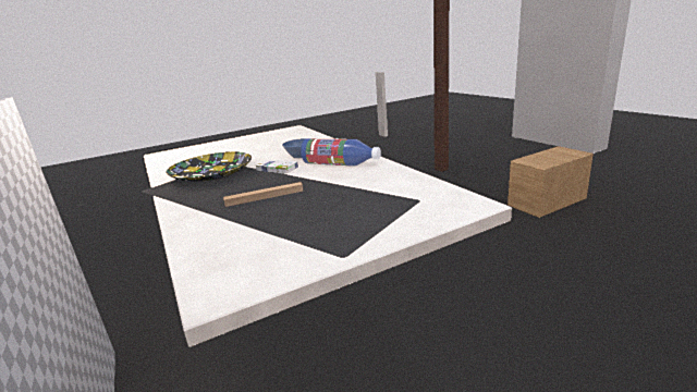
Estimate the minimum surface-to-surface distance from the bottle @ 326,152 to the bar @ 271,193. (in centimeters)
15
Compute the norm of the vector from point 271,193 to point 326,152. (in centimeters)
21
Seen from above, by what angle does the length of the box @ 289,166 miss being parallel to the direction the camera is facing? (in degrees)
59
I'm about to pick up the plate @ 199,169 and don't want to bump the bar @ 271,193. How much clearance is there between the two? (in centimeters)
16
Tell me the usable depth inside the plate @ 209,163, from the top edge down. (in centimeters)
2
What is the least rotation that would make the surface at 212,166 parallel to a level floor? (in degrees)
2
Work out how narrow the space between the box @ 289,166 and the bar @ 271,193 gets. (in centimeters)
13
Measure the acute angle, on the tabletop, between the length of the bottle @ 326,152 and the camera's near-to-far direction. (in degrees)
64
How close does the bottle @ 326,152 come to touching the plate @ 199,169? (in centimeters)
14
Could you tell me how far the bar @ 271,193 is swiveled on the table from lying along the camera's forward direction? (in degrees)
73
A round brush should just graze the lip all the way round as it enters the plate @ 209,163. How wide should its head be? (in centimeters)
22
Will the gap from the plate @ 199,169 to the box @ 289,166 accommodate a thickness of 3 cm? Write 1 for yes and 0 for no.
0
